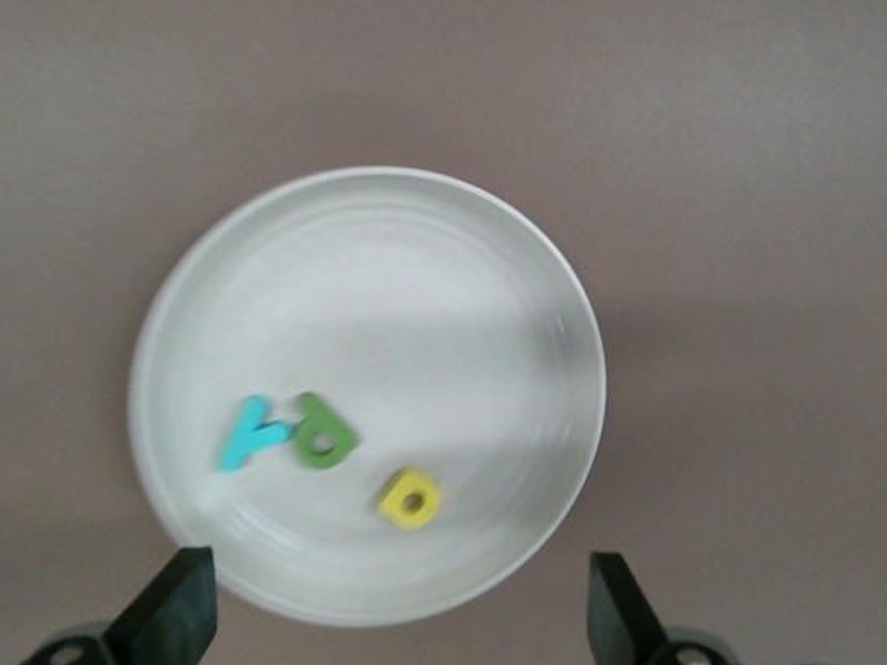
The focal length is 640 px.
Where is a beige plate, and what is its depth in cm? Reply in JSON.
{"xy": [381, 301], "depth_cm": 28.0}
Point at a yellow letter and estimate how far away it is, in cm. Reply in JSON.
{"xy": [409, 498], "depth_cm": 29.9}
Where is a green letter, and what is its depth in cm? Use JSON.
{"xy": [322, 432], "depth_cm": 28.3}
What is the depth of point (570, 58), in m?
0.285
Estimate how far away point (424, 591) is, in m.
0.297
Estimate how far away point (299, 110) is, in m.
0.265
